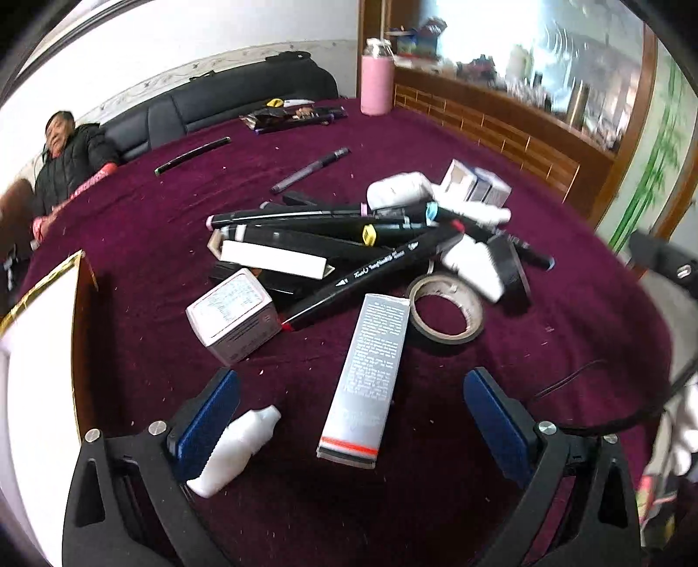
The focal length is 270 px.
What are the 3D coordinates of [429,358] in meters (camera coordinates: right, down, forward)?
(0.053, 0.041, 0.170)

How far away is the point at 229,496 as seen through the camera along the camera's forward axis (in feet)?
0.369

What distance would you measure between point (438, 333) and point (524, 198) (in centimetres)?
28.4

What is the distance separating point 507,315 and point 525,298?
27mm

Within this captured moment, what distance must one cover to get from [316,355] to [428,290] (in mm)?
95

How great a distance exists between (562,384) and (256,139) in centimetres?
54.6

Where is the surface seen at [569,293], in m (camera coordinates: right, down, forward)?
(0.221, -0.003, 0.203)

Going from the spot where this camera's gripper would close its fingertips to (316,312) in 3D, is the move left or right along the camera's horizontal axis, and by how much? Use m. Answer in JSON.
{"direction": "left", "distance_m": 0.022}

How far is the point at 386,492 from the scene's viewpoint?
11.9cm

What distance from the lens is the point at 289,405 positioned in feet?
0.494

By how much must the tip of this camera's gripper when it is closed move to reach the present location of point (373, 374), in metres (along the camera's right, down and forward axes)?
(0.012, 0.005, 0.002)

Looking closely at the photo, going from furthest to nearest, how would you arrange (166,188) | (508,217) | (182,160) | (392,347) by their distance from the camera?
(182,160) → (166,188) → (508,217) → (392,347)

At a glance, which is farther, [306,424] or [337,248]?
[337,248]

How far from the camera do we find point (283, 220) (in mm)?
199

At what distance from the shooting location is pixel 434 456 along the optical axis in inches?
5.15

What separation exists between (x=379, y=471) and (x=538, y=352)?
148 mm

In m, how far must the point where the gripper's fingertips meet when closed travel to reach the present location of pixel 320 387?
0.039

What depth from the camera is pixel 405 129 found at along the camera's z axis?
1.409 feet

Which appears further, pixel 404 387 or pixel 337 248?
pixel 337 248

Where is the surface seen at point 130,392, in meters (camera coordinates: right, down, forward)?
(-0.169, 0.074, 0.144)

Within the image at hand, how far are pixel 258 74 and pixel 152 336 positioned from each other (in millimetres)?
1495

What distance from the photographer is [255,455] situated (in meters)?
0.130

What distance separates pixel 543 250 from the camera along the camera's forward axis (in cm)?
23.9

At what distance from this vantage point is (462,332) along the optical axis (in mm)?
181

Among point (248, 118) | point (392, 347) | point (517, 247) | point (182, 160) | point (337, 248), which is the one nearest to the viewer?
point (392, 347)

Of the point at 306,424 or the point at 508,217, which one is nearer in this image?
the point at 306,424

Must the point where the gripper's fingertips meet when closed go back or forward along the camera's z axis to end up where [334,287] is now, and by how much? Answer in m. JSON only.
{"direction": "forward", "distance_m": 0.048}
